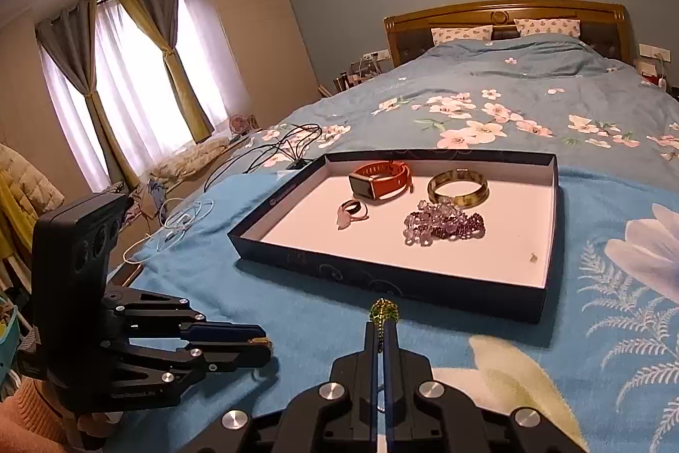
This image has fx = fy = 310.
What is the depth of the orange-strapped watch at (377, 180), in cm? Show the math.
Actual size ≈ 6.8 cm
Endpoints: (351, 187), (410, 172)
Size in the image = √((410 - 351)² + (187 - 172)²) = 61 px
Depth = focal length × actual size / size in the image = 310 × 6.8 / 61 = 34.6 cm
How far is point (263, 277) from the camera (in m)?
0.279
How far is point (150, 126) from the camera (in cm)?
181.2
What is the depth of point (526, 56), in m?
1.288
